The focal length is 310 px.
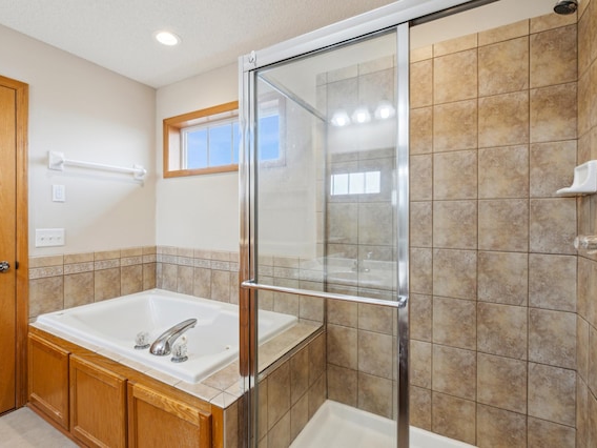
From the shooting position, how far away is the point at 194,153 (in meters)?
2.89

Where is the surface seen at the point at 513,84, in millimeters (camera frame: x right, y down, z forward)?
(1110, -720, 1588)

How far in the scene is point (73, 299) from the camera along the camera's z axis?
2322 mm

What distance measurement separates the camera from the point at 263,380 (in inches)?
57.3

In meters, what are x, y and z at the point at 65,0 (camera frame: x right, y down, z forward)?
(-1.34, -1.28, 1.74)

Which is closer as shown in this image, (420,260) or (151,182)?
(420,260)

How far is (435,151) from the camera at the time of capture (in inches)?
69.9

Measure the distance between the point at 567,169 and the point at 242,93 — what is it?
1.60 metres

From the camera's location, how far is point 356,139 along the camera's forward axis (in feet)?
4.42

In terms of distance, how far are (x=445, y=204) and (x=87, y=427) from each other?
2345 mm

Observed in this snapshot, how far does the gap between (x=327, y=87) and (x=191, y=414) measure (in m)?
1.55

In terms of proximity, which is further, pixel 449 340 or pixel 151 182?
pixel 151 182

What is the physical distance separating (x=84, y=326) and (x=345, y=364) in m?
1.76

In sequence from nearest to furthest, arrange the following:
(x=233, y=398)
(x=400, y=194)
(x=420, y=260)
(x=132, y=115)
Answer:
(x=400, y=194) < (x=233, y=398) < (x=420, y=260) < (x=132, y=115)

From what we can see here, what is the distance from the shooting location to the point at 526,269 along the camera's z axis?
1.57m

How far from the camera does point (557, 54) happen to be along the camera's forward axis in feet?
4.88

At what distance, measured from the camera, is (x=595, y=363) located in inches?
49.0

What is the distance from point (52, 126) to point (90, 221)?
0.74 metres

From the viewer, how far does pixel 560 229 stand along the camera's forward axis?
1503 millimetres

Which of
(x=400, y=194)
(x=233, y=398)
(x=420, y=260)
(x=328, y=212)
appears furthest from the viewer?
(x=420, y=260)

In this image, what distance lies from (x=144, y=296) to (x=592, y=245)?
9.49 ft

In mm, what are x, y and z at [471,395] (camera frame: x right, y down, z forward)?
(953, 948, 1693)

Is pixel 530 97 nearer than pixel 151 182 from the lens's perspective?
Yes
